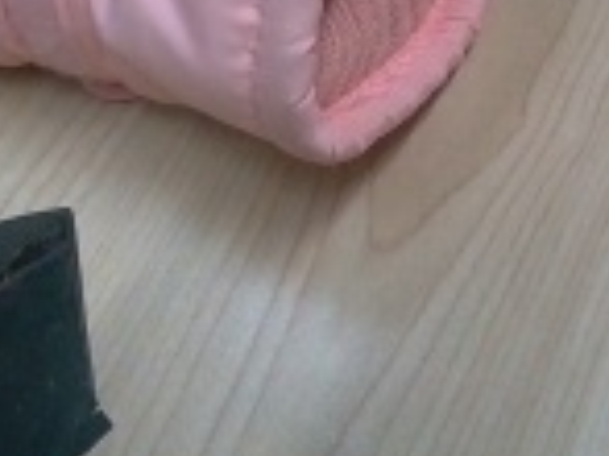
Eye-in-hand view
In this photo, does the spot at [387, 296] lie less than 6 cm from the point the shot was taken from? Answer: No.
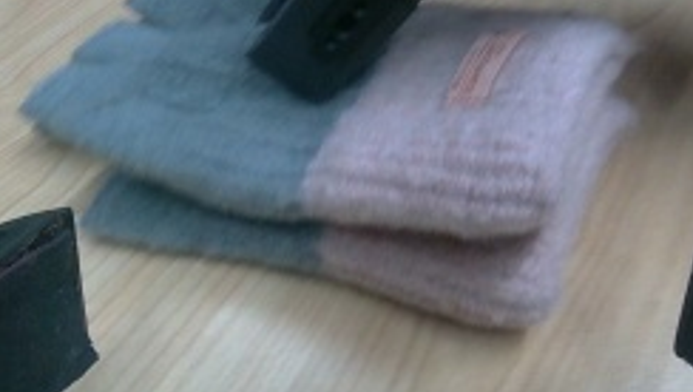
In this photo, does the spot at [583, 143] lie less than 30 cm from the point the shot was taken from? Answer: Yes.
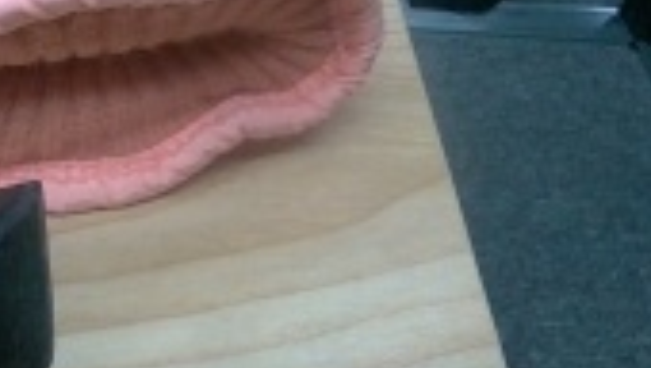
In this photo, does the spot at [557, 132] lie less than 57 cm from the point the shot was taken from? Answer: No.
